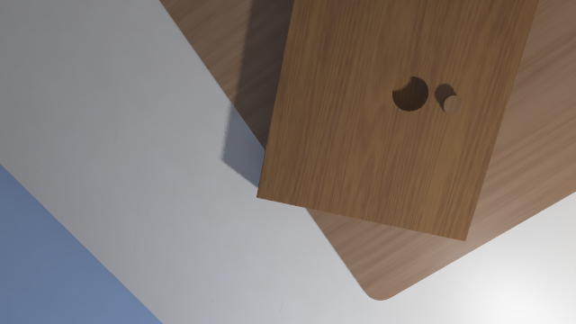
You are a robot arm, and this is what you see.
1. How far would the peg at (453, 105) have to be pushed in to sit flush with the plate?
Around 0.7 cm.
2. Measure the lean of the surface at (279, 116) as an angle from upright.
Around 90 deg.
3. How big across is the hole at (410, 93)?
Around 2.9 cm.
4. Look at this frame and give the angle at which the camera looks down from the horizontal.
Around 78 deg.
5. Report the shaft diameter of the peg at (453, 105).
Around 1.5 cm.
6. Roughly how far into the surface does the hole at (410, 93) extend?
Around 1.2 cm.
